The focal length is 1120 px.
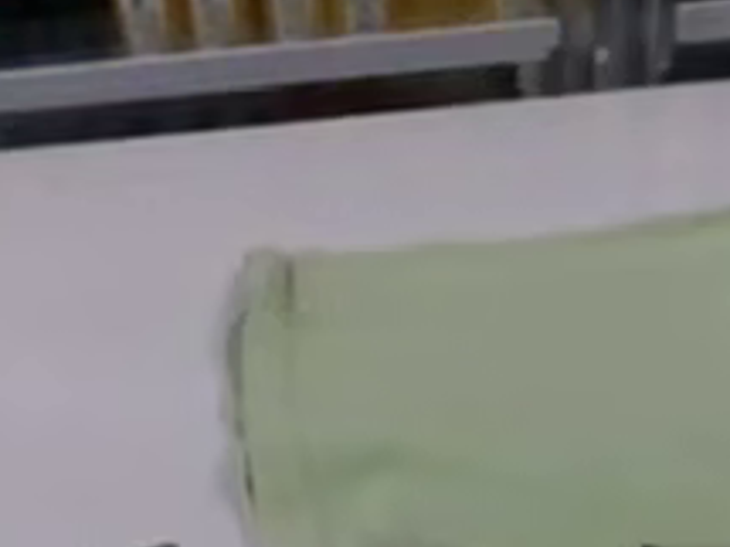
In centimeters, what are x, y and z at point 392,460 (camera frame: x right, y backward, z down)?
(0.8, -35.4, 5.9)

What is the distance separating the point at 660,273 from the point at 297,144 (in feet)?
0.79

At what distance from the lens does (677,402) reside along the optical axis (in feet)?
1.22

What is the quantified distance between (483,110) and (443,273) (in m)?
0.21

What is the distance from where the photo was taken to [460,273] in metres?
0.46

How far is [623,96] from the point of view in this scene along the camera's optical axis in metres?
0.65

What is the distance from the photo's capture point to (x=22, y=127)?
1.33 metres

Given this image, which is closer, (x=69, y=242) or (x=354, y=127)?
(x=69, y=242)

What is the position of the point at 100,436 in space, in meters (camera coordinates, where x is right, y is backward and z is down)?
(-0.090, -0.380, 0.056)

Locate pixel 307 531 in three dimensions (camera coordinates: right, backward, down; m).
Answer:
(-0.017, -0.323, 0.075)

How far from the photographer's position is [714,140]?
57.7 cm

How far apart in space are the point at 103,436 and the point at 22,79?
78.5 centimetres

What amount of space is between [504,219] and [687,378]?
15.1 centimetres

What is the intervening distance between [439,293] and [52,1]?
772mm

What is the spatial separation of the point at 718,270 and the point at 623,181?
10.7 centimetres

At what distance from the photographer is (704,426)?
35.8 centimetres

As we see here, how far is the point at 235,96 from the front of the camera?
133.0 centimetres

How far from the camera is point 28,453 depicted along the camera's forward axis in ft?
1.22

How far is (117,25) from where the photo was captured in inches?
43.67
